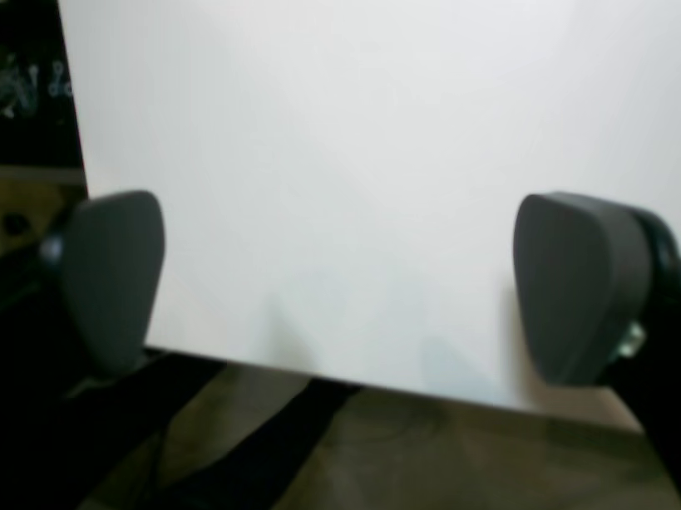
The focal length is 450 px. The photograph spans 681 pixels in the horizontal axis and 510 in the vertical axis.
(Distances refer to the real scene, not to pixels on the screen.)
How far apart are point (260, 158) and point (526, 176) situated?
0.12 m

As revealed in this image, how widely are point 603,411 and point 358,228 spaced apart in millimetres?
124

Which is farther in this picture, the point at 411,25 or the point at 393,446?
the point at 393,446

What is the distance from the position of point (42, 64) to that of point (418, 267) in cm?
98.7

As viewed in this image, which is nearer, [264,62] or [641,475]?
[264,62]

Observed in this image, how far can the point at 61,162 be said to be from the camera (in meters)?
0.90

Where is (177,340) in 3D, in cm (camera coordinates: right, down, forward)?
(-9.8, 5.2, 27.3)

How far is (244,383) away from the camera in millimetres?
1331

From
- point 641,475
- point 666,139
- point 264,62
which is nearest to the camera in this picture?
point 666,139

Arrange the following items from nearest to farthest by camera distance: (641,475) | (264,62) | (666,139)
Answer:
(666,139) < (264,62) < (641,475)

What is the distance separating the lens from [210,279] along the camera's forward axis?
0.25 metres

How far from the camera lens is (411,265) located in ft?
0.66

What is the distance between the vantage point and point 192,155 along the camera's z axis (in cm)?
24.5

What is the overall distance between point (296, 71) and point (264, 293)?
4.41 inches

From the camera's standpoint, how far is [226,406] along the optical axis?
54.25 inches

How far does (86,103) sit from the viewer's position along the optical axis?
27.4cm

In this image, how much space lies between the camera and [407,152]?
193mm

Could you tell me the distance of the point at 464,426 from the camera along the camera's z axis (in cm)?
105.8

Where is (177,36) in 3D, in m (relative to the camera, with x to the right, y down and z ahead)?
(-0.086, -0.116, 0.236)

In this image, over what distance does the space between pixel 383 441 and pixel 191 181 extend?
1.06 meters

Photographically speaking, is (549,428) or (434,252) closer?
(434,252)

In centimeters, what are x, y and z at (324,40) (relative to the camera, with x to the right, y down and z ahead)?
(-0.7, -9.6, 20.0)

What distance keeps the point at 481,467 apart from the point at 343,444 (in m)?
0.35
